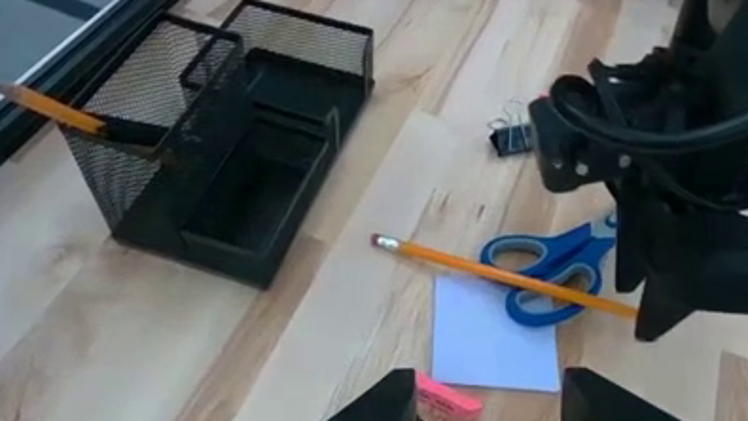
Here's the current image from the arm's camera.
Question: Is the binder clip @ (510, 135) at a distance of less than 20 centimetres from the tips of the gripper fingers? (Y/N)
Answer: N

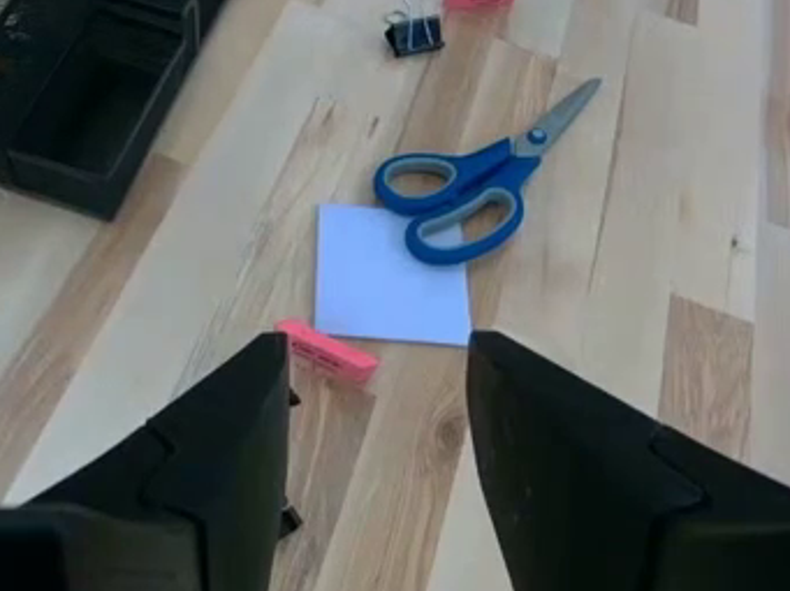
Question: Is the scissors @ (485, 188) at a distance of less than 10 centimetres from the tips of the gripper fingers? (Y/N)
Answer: N

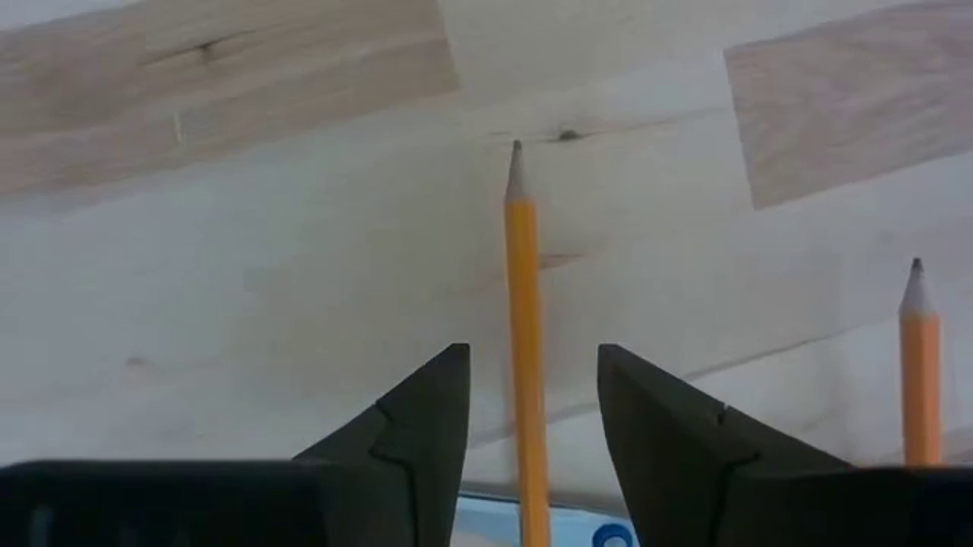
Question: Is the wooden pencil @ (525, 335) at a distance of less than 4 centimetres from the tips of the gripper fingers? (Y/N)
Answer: Y

